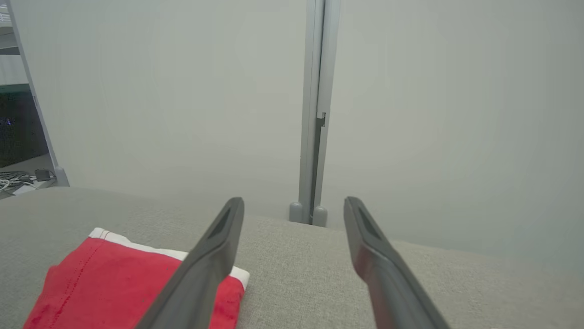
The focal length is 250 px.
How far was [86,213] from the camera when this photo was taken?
393mm

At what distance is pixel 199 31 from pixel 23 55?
0.698m

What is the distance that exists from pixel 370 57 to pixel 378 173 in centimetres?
27.5

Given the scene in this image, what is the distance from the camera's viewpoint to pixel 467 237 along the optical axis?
24.83 inches

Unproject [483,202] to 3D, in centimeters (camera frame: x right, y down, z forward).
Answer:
(46.2, 9.1, 59.4)

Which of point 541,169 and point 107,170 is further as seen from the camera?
point 107,170

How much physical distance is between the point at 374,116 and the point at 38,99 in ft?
3.790

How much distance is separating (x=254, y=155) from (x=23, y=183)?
154.3 cm

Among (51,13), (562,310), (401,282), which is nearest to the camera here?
(401,282)

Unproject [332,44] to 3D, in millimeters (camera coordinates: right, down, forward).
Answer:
(91, -270, 582)

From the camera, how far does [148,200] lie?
1.497ft

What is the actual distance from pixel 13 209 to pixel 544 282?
0.816 metres

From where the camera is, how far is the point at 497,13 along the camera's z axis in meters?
0.484

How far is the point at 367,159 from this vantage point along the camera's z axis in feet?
2.099

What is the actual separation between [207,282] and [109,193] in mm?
537

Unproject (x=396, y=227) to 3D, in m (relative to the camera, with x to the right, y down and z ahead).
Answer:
(0.285, 0.175, 0.676)

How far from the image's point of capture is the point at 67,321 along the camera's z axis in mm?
168

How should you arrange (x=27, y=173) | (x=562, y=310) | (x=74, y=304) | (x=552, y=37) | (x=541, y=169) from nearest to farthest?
(x=74, y=304)
(x=562, y=310)
(x=552, y=37)
(x=541, y=169)
(x=27, y=173)

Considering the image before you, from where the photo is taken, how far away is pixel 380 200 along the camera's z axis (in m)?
0.665

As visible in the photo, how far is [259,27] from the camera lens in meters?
0.612

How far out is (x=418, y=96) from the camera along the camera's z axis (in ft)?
1.856

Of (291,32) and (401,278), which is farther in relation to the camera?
(291,32)

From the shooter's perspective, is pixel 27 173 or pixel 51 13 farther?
pixel 27 173
